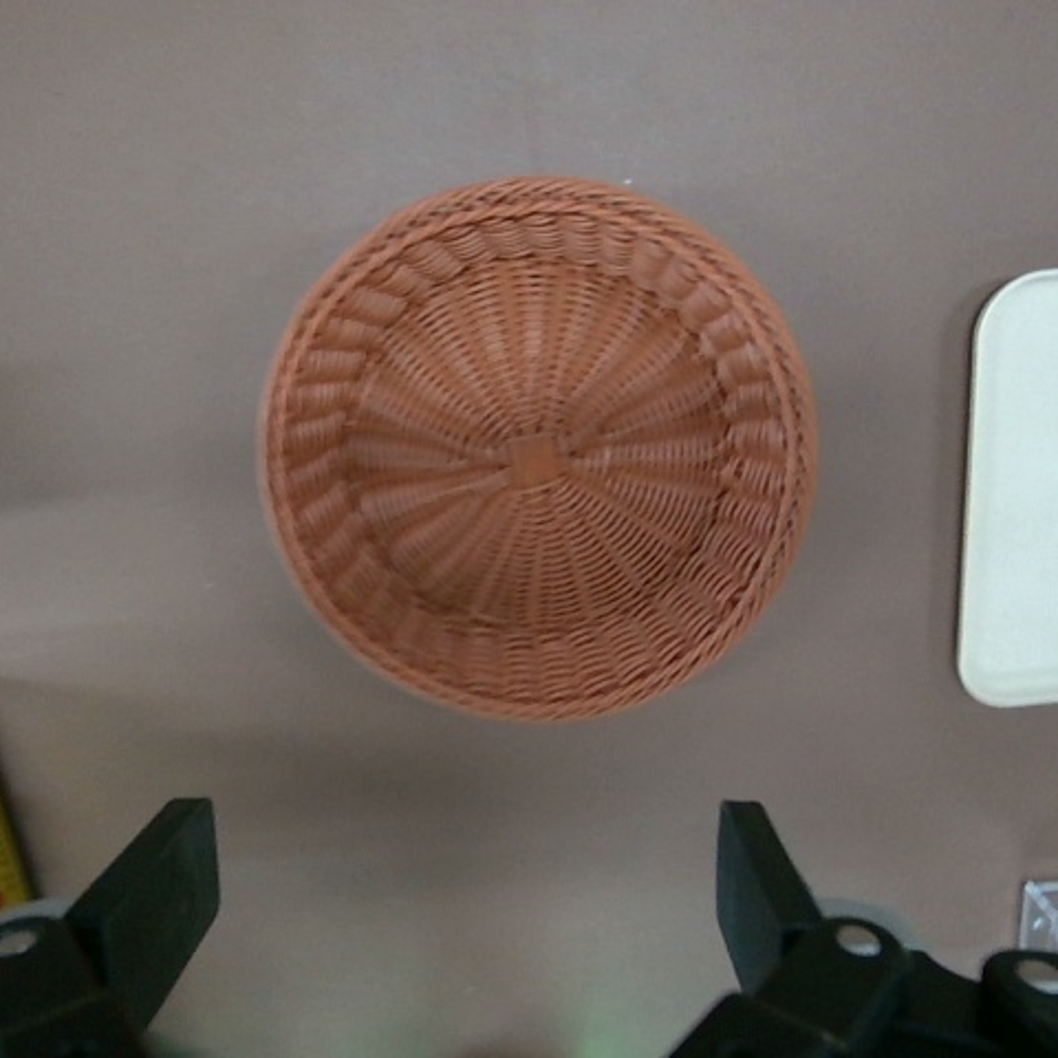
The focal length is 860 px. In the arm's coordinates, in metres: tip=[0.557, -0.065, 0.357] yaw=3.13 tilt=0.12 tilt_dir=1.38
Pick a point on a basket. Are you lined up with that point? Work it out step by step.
Basket: pixel (536, 452)
Going straight down, the gripper lands at: (524, 463)
Offset right in the image ≈ 0.007 m
Offset up in the image ≈ 0.006 m
Image right, in the arm's axes = (cos(yaw), sin(yaw)) = (cos(3.13), sin(3.13)) = (-1.000, 0.012)
Image up, in the arm's axes = (-sin(yaw), cos(yaw)) = (-0.012, -1.000)
Move = offset right × image right + offset up × image up = 0.007 × (-1.000, 0.012) + 0.006 × (-0.012, -1.000) = (-0.007, -0.006) m
Goal = tip + move = (0.557, -0.065) + (-0.007, -0.006) = (0.550, -0.071) m
Length of the move = √((-0.007)² + (-0.006)²) = 0.009 m
Lined up (within 0.02 m)? 0.009 < 0.02, so yes
